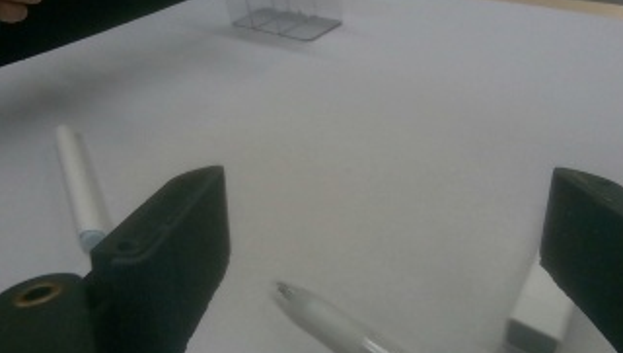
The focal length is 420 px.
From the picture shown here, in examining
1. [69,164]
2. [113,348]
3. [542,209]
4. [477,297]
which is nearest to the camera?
[113,348]

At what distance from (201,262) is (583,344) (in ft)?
0.520

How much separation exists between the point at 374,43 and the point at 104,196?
26.9cm

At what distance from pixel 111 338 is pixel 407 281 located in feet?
0.500

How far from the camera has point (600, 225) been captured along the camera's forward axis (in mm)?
74

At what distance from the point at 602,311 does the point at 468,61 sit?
31.1 centimetres

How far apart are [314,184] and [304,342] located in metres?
0.101

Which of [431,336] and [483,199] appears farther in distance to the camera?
[483,199]

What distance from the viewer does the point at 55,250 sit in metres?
0.252

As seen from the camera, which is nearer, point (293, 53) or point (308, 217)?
point (308, 217)

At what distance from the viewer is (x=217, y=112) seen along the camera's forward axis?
346 millimetres

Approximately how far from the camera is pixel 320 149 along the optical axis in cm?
28.7

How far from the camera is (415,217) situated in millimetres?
227

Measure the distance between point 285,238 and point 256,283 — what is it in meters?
0.030

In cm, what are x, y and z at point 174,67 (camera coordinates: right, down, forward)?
(-13.4, -10.8, 42.3)

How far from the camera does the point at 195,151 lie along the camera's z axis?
1.011 feet

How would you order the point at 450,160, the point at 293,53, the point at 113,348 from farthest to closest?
the point at 293,53 → the point at 450,160 → the point at 113,348

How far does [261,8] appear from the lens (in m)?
0.450

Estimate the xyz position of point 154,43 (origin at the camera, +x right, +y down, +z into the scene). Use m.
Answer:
(-0.173, -0.148, 0.479)

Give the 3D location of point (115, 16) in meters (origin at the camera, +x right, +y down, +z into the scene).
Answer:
(-0.282, -0.232, 0.625)

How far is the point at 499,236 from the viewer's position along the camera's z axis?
20.8 centimetres

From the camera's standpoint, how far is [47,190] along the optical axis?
298mm
